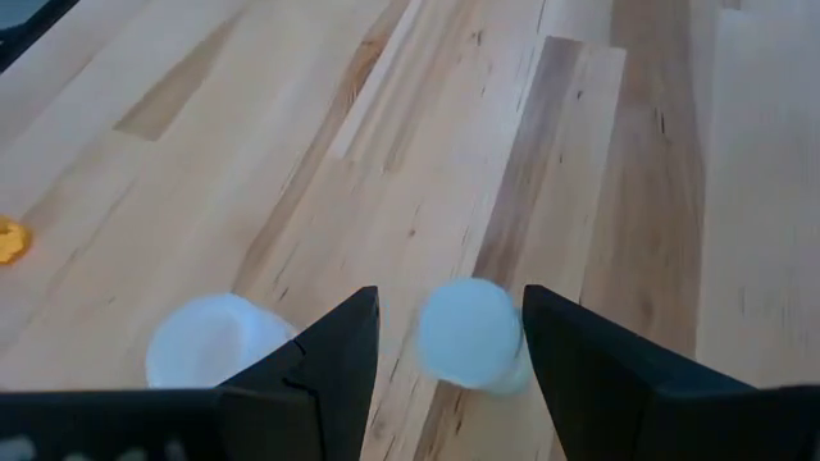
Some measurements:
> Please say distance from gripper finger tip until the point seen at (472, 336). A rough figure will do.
approximately 9 mm
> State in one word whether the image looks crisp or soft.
Soft
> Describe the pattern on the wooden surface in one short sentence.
It is made of joined light and darker brown strips with visible grain and small dark flecks.
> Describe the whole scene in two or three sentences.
A dark two-fingered gripper reaches over a wooden surface, with a pale blue-green, round-topped object between its fingers. To the left is a whitish, round, cup-like container, partly hidden by the gripper. A small orange-yellow item sits at the left edge, and something dark shows in the top left corner.
